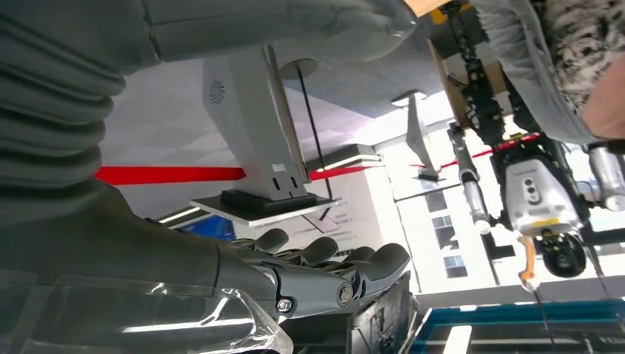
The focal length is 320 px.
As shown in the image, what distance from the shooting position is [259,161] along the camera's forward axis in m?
1.161

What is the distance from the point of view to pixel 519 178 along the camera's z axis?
1.612m

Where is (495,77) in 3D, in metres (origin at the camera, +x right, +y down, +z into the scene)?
(1.136, -0.634, 1.947)

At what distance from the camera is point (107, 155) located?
3.117 meters

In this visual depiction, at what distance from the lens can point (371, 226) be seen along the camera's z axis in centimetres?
548.6

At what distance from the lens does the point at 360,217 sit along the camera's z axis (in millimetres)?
5592

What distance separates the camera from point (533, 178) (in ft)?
5.160

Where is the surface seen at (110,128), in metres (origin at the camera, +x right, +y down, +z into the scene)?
(-1.624, -0.418, 2.549)

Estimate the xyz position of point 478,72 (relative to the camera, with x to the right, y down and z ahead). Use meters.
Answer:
(0.968, -0.625, 1.829)

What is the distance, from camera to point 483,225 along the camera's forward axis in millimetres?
1798

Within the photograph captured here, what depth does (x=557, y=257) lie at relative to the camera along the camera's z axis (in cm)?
168.4

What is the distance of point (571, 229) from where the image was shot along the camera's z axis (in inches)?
60.72
